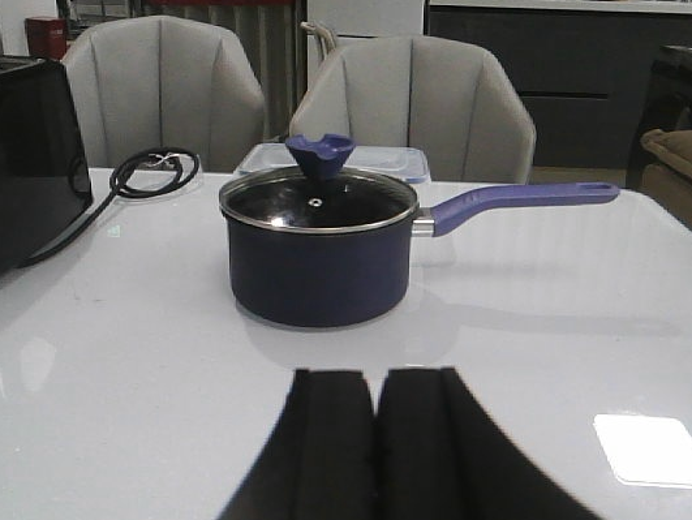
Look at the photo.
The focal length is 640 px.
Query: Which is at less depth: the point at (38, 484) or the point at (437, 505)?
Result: the point at (437, 505)
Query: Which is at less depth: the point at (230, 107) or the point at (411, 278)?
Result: the point at (411, 278)
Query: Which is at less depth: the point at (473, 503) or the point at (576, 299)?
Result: the point at (473, 503)
